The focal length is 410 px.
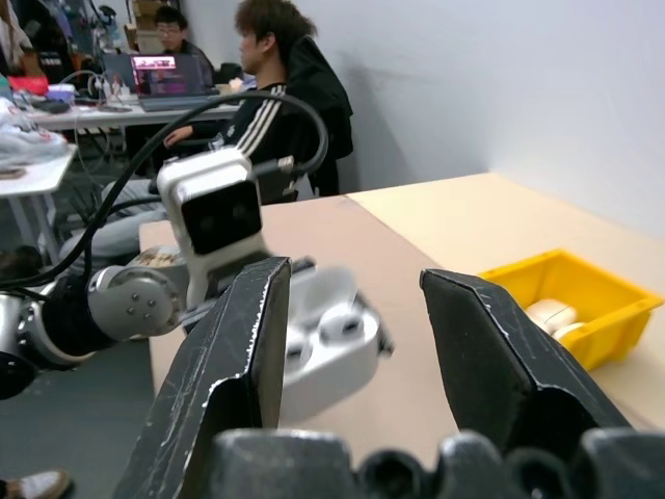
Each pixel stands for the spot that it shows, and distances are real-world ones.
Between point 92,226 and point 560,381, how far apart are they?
10.77 inches

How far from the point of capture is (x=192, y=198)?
194 millimetres

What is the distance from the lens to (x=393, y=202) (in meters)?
0.79

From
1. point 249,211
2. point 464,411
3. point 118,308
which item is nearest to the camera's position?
point 464,411

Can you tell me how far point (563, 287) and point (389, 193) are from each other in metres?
0.42

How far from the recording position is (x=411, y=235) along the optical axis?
0.66 m

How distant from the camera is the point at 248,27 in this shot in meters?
1.19

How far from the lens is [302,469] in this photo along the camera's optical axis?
0.04 meters

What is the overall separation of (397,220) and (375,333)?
1.879 ft

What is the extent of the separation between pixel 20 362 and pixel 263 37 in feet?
3.75

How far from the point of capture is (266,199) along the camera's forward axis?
0.773 ft

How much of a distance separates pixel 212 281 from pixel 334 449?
0.646 feet

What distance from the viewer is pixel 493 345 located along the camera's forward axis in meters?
0.07

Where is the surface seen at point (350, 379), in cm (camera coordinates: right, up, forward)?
(0.8, -4.9, 15.3)

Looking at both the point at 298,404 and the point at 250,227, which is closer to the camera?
the point at 298,404

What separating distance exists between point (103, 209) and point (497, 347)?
10.12 inches

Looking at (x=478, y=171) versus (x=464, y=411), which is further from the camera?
(x=478, y=171)

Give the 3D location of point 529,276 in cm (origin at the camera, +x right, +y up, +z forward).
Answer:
(21.8, -2.9, 44.2)

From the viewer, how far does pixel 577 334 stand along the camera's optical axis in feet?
1.09

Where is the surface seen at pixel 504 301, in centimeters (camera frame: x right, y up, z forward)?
(3.2, -1.0, 7.3)

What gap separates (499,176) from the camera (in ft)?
3.00

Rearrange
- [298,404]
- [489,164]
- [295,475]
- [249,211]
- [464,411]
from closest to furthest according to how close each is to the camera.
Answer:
[295,475] < [464,411] < [298,404] < [249,211] < [489,164]

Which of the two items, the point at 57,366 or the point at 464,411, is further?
the point at 57,366
